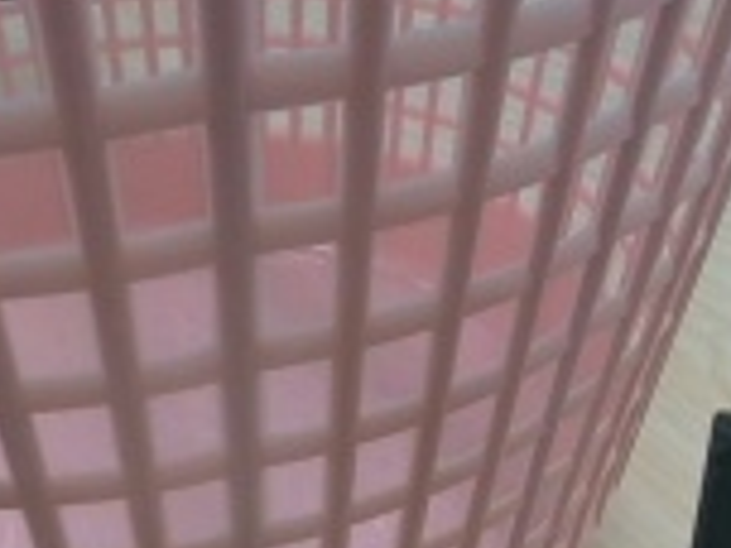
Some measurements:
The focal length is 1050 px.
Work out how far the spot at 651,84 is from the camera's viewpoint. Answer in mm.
Estimated at 96 mm.

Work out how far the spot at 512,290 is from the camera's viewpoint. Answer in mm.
Estimated at 97 mm.

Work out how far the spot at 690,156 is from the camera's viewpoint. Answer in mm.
Estimated at 109 mm.

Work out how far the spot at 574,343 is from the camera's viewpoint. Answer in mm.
Estimated at 116 mm.

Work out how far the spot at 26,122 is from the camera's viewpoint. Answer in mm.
Estimated at 70 mm.

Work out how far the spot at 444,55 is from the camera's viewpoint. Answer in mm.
Estimated at 79 mm.

